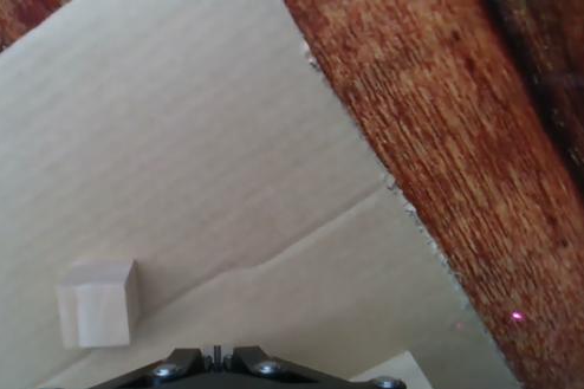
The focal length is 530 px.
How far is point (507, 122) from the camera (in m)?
0.26
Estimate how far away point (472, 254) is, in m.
0.27
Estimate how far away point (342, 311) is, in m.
0.27
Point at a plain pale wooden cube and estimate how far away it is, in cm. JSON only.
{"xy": [98, 297], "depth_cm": 23.7}
